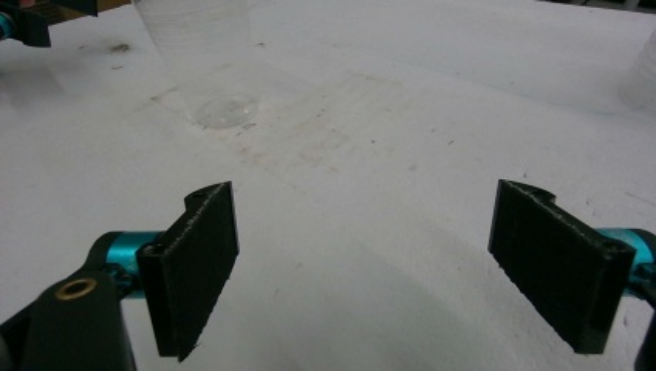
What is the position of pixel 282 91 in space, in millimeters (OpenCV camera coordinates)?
(-33, -70, 250)

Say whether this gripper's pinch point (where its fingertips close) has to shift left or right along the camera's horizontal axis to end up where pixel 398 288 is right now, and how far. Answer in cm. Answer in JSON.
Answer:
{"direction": "right", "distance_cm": 1.9}

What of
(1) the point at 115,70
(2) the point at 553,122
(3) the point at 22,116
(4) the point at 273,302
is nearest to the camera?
(4) the point at 273,302

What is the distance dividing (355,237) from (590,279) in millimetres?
94

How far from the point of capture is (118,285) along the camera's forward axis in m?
0.063

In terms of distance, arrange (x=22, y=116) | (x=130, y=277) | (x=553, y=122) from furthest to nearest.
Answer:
(x=22, y=116) → (x=553, y=122) → (x=130, y=277)

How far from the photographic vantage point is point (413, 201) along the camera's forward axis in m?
0.162

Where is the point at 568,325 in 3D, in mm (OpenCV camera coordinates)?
(51, 30, 71)

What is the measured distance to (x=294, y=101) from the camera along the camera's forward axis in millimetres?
239

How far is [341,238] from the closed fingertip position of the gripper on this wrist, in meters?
0.041

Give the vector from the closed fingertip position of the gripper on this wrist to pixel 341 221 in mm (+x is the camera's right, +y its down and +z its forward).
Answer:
(-2, 8, 45)

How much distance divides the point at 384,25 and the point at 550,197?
0.981ft

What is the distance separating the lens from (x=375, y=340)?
11.8 cm

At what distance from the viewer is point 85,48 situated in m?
0.353

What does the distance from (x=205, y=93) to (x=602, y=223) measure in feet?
0.717

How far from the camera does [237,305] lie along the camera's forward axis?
0.429 feet

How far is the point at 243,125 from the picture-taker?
221 millimetres

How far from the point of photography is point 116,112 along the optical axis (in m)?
0.249

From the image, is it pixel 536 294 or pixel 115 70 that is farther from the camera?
pixel 115 70

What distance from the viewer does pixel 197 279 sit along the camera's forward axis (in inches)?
2.92

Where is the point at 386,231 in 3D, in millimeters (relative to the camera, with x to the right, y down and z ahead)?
(27, 20, 151)

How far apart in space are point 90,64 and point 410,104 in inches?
12.10

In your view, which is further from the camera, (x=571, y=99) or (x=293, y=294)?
(x=571, y=99)

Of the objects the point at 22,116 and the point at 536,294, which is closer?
the point at 536,294

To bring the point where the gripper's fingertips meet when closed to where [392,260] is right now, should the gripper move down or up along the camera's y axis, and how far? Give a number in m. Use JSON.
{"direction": "down", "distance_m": 0.023}

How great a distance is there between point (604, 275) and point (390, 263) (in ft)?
0.273

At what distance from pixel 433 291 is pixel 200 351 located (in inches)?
3.50
